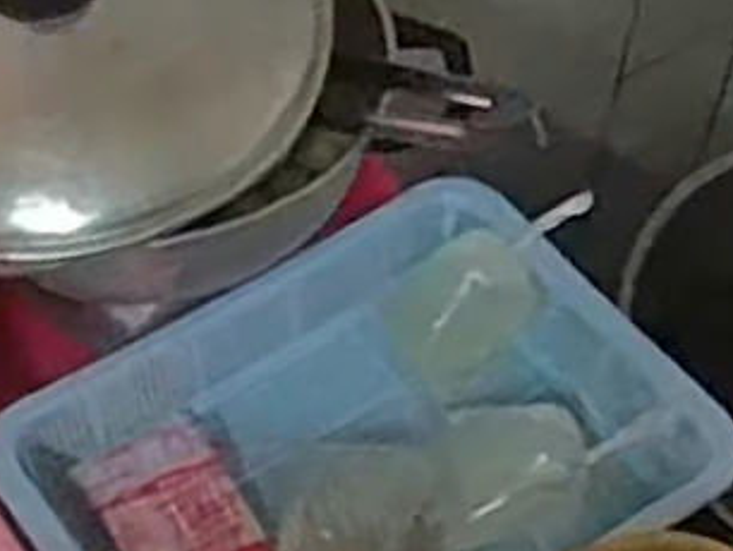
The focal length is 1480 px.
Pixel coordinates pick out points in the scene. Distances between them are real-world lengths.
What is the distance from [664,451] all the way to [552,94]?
63.6cm

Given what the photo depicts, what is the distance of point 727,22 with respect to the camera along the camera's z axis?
1277 mm

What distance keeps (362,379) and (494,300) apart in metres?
0.08

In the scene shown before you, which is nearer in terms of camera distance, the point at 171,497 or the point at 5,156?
the point at 5,156

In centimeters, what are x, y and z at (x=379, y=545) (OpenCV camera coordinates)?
(0.6, 12.4, 67.7)

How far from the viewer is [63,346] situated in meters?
0.77

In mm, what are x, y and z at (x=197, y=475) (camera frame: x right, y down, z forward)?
(-82, 97, 711)

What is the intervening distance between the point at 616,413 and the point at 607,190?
0.63 meters

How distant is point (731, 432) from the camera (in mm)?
709

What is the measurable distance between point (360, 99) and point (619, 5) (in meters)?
0.61

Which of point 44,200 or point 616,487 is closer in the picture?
point 44,200

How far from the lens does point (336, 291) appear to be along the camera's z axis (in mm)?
758

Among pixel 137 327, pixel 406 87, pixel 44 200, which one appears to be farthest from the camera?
pixel 137 327

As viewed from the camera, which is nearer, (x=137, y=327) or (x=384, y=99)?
(x=384, y=99)

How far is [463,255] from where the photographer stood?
76.0 centimetres

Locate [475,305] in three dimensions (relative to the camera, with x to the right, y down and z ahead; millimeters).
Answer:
(55, 15, 754)

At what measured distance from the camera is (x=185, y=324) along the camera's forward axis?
0.75 metres

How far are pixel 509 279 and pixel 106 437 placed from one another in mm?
216

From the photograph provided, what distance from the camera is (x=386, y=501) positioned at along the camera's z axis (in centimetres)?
73.7

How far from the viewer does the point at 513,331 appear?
0.76 m

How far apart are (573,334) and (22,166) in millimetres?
285

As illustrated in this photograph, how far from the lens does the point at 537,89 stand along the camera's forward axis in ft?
4.32

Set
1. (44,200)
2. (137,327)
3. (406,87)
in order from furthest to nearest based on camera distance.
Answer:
(137,327), (406,87), (44,200)
